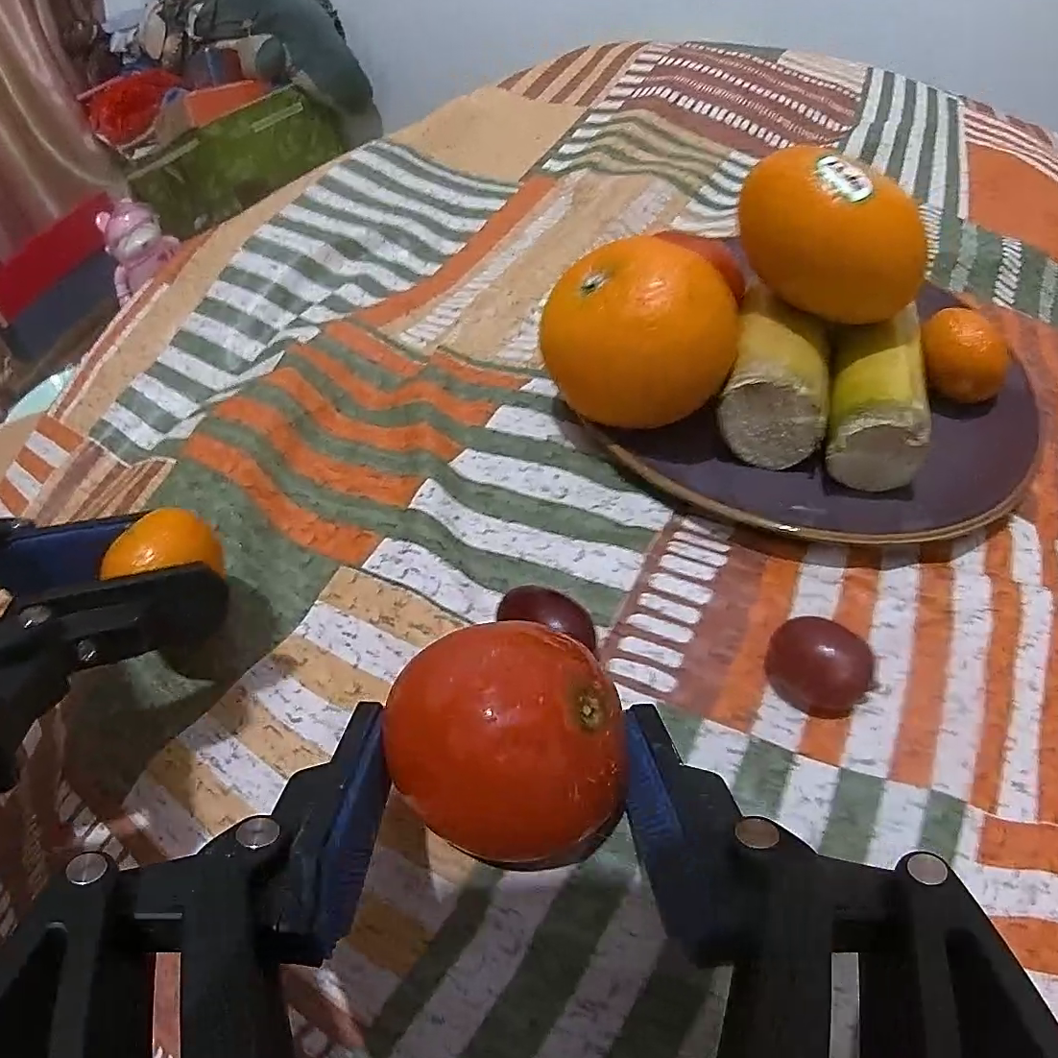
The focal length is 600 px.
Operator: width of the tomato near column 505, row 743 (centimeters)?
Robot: 4.4cm
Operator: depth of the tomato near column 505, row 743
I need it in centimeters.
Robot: 9.3cm
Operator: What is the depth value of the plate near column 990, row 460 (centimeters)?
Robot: 14.7cm
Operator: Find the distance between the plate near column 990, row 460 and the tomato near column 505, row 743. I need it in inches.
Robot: 7.3in
